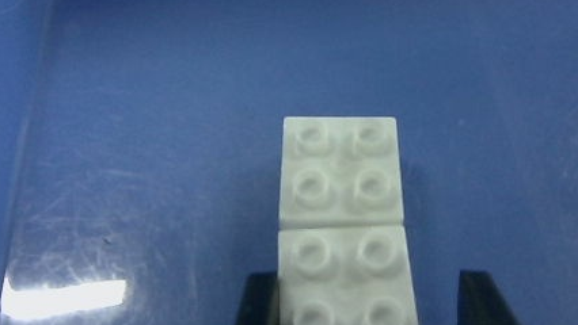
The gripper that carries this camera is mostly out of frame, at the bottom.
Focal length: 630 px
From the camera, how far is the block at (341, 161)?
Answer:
0.169 m
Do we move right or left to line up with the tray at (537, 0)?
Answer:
Right
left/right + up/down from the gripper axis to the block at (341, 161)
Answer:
0.007 m left, 0.036 m up
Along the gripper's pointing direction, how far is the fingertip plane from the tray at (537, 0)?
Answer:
0.083 m
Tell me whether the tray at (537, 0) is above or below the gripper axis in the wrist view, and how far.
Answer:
0.082 m up
